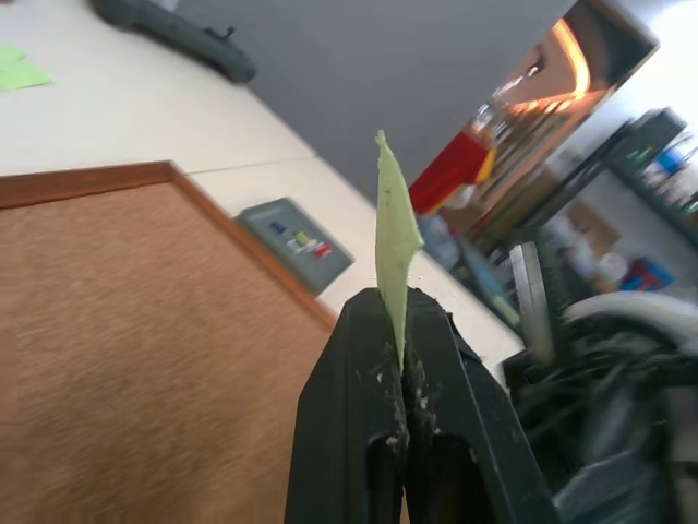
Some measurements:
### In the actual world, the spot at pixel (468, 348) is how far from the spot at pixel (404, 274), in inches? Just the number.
0.6

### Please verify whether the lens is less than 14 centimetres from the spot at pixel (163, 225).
Nope

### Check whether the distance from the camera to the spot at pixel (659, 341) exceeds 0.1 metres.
Yep

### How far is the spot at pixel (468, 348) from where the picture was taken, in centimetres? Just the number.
7.1

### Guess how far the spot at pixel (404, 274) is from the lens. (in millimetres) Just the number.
73

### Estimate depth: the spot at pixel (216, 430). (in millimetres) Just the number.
174

